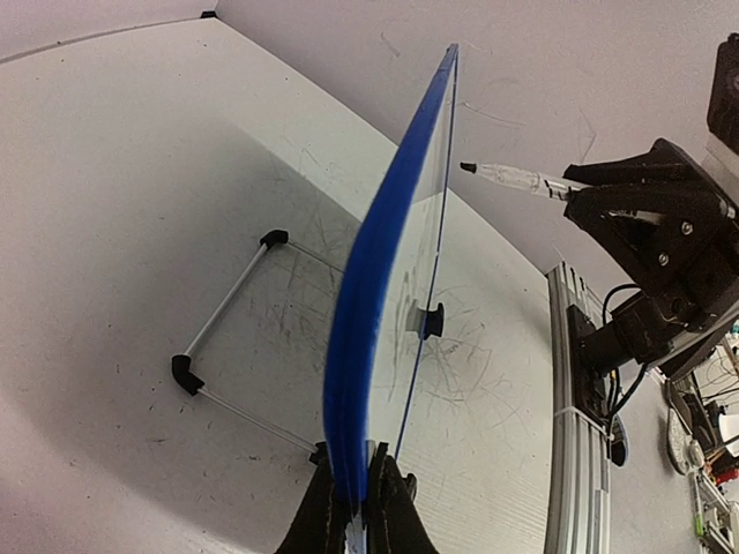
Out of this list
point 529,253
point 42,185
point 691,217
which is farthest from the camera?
point 529,253

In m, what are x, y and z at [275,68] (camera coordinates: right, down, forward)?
(-0.123, -0.294, 0.516)

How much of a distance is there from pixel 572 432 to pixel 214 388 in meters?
0.379

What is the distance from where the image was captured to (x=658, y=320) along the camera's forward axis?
0.375 m

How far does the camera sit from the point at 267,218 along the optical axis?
332 millimetres

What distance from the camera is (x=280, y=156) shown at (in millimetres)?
394

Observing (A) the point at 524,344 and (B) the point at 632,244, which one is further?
(A) the point at 524,344

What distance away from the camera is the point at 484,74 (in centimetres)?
49.6

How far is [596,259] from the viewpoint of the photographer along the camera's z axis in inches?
23.23

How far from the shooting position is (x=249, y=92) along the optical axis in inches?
17.31

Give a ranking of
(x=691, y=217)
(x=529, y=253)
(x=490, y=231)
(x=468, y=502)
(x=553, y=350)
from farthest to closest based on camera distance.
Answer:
(x=529, y=253) → (x=490, y=231) → (x=553, y=350) → (x=468, y=502) → (x=691, y=217)

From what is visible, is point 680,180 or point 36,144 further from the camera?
point 36,144

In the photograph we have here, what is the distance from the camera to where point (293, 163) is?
1.312 ft

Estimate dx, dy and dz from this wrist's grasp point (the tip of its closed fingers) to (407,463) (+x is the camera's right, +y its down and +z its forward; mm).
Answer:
(34, 89, 168)

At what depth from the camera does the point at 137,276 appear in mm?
233

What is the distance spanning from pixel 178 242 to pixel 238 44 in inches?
16.02

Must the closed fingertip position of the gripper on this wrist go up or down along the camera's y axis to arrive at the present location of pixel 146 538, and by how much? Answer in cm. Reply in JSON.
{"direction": "down", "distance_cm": 8.5}

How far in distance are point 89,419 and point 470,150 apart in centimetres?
57.0

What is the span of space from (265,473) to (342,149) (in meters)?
0.381

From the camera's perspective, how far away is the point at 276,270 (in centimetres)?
30.4

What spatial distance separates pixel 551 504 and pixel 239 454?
306mm

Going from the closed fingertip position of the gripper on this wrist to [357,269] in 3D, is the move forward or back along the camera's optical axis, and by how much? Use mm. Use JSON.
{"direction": "back", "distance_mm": 41}

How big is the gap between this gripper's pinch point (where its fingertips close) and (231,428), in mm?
147

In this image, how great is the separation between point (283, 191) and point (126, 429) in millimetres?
255

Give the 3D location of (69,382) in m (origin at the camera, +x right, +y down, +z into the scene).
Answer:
(-0.160, 0.063, 0.171)

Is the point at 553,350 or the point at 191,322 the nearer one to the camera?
the point at 191,322

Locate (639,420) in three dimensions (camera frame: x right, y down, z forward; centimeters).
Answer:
(46.0, 24.9, 50.1)
